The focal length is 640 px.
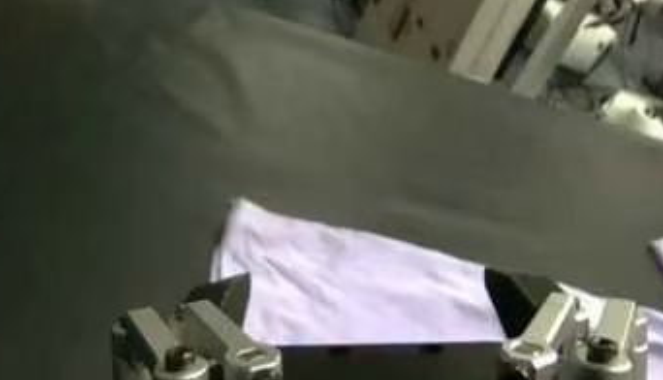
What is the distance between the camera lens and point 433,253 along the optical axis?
39.1 cm

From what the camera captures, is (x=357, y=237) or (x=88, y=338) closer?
(x=88, y=338)

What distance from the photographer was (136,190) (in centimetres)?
34.2

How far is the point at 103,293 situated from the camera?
0.292m

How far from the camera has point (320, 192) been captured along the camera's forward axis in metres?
0.396

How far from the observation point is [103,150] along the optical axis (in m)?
0.355

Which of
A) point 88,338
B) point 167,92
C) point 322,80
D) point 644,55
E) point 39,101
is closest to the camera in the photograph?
point 88,338

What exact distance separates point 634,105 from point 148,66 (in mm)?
2163

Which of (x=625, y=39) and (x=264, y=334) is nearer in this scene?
(x=264, y=334)

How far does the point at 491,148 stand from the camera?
51.3cm

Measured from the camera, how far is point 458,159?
48.3 cm

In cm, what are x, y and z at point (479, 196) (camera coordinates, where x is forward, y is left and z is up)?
(45.6, -10.6, -0.4)

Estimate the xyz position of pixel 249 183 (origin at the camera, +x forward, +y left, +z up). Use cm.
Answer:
(37.8, 4.8, 0.5)

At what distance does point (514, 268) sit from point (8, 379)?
0.290 meters

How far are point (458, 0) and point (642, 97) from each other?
1.248m

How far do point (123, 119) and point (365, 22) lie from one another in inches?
67.01

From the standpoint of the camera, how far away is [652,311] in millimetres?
428

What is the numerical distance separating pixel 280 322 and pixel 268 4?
84.99 inches

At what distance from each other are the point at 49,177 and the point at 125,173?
3.8 cm

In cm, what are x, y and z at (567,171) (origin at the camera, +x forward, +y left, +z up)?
(53.4, -19.9, 1.6)

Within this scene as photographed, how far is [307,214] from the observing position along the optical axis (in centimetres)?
37.7

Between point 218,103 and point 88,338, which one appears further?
point 218,103

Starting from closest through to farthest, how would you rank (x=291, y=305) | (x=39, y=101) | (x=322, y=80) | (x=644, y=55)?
(x=291, y=305) < (x=39, y=101) < (x=322, y=80) < (x=644, y=55)
